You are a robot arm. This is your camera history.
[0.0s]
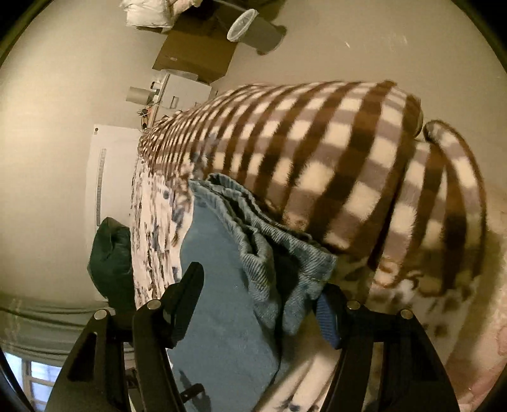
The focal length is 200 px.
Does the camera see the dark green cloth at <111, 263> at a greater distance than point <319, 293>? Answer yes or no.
yes
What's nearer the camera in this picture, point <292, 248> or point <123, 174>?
I'd say point <292, 248>.
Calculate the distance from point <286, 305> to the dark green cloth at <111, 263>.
approx 1789 mm
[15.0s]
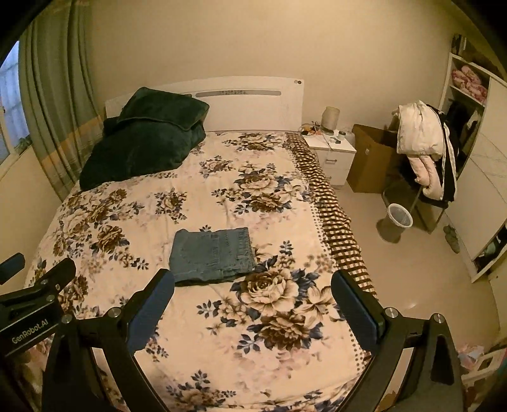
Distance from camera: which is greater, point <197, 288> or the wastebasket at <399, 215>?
It's the wastebasket at <399, 215>.
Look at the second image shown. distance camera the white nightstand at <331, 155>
Depth: 1582 mm.
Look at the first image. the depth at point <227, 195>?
Somewhere near 137 mm.
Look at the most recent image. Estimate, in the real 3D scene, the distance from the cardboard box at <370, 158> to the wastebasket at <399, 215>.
I'd say 609 mm.
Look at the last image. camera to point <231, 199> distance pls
About 987 mm from the camera.
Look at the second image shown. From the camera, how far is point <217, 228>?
It's about 860 mm away.
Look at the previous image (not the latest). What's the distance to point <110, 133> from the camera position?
It's 1348 mm away.
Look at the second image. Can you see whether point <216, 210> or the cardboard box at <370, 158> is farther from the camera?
My answer is the cardboard box at <370, 158>.
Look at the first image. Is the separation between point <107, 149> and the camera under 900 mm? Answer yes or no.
no
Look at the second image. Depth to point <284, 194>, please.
The camera is 1020 mm from point <284, 194>.
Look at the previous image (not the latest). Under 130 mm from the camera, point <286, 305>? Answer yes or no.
yes
